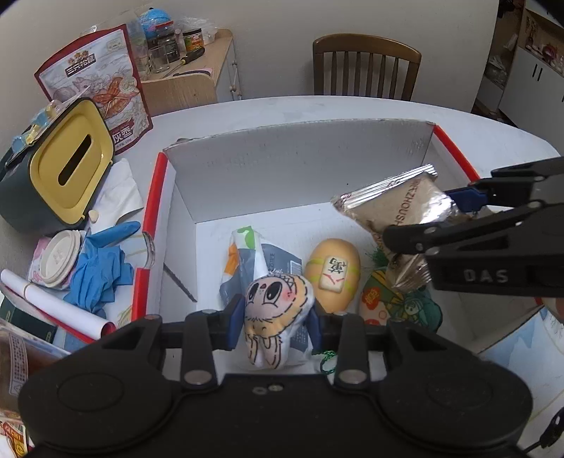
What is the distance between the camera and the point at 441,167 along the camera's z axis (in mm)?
227

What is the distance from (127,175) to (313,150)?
0.291m

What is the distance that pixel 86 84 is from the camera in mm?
279

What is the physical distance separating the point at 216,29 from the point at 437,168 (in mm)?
913

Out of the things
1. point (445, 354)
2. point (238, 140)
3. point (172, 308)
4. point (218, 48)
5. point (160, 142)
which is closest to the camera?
point (445, 354)

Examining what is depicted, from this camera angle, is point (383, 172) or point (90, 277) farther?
point (383, 172)

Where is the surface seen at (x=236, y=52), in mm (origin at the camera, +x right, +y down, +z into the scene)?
(-162, -756, 854)

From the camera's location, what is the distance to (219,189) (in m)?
0.260

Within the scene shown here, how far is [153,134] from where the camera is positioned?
0.421 m

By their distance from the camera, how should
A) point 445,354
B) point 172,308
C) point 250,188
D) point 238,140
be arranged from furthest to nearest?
point 250,188
point 238,140
point 172,308
point 445,354

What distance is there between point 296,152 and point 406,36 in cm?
109.7

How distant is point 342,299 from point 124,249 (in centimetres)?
25.2

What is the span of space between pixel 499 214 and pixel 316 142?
0.580 feet

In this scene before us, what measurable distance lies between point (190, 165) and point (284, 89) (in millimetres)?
993

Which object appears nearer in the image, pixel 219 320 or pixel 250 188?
pixel 219 320

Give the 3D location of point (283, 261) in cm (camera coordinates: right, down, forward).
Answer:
(0.6, 1.8, 23.0)

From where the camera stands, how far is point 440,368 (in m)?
0.055

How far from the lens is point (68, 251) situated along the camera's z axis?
0.247 metres

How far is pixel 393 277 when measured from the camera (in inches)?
6.72

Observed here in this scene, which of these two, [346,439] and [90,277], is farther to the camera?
[90,277]

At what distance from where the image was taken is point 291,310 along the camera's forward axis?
0.126 m

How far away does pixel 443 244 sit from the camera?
11.2 centimetres

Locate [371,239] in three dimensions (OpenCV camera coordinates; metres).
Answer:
(0.102, -0.002, 0.270)
